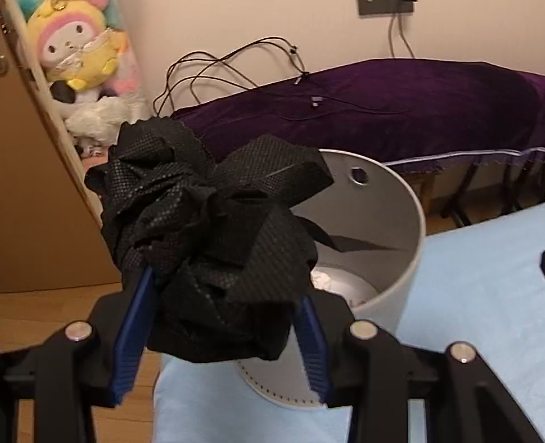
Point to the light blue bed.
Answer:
[519, 339]

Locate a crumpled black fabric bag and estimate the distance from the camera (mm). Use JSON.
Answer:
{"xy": [214, 231], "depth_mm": 117}

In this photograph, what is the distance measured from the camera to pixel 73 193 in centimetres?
92.0

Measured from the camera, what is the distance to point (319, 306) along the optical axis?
0.097 metres

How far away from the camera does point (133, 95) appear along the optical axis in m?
0.690

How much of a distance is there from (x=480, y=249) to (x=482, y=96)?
0.385 m

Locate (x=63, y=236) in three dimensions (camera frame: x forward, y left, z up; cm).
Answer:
(104.6, 72.3, -7.0)

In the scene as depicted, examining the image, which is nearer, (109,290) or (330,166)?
(330,166)

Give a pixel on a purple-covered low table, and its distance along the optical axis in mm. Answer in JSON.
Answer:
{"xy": [417, 113], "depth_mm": 704}

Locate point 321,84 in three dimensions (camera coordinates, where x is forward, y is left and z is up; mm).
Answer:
(802, -130, 333)

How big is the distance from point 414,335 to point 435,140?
1.456ft

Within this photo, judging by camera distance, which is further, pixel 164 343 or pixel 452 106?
pixel 452 106

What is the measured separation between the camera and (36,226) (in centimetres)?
100.0

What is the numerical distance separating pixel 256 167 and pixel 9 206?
1.184m

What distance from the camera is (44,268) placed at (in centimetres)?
116.5

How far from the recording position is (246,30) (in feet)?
2.557

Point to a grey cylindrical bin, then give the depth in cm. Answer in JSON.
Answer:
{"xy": [388, 265], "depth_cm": 44.7}

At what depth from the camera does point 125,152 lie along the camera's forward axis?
135 millimetres

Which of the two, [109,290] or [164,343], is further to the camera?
[109,290]

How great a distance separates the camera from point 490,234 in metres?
0.617
